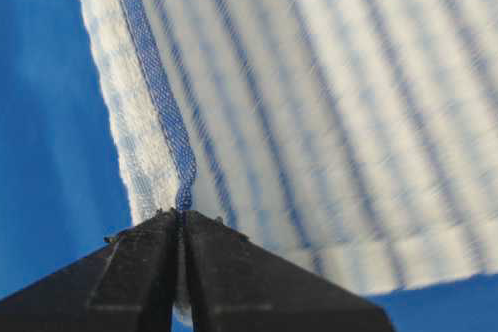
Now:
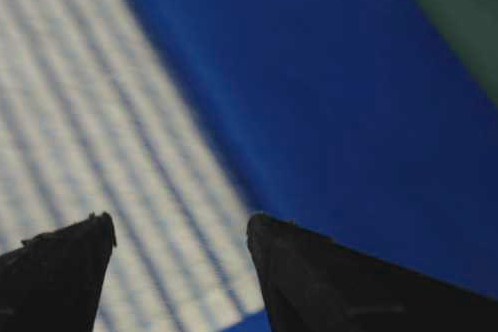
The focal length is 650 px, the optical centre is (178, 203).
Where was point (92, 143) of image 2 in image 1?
out of view
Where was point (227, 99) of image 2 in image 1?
out of view
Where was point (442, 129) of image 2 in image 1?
out of view
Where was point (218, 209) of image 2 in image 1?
out of view
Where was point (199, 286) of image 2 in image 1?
out of view
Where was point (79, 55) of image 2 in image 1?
out of view
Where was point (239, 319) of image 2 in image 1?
out of view
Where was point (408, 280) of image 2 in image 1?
on the gripper
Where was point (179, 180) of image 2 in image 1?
out of view
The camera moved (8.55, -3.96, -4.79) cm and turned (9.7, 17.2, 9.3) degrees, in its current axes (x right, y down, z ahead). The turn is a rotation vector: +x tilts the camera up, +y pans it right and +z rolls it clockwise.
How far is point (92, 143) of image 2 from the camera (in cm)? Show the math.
Match in image 1: out of view, so can't triangulate
Estimated depth ≈ 32.6 cm
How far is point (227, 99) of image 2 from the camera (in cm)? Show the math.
Match in image 1: out of view, so can't triangulate
Estimated depth ≈ 33.6 cm
